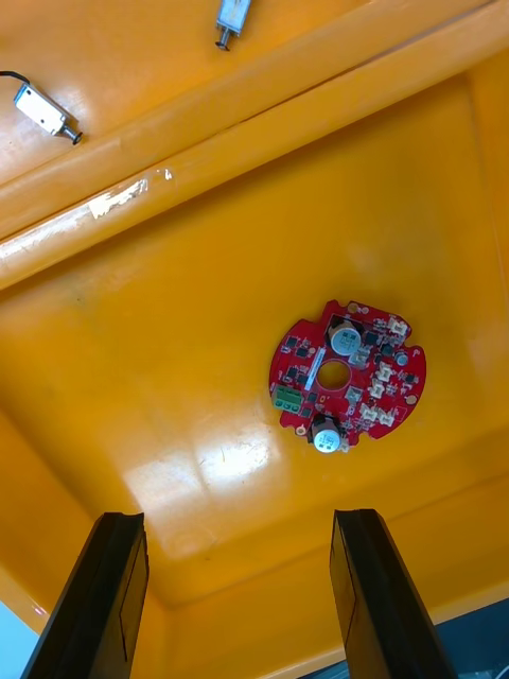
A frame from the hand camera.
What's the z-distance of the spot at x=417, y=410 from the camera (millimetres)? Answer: 271 mm
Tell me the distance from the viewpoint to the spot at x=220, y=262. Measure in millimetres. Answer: 222 mm
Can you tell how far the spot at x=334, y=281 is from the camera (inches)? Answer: 9.1 in
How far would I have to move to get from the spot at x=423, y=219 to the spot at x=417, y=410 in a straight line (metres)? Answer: 0.123 m
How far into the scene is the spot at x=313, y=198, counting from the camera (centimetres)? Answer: 21.4 cm
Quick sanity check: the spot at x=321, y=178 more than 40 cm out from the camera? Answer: No
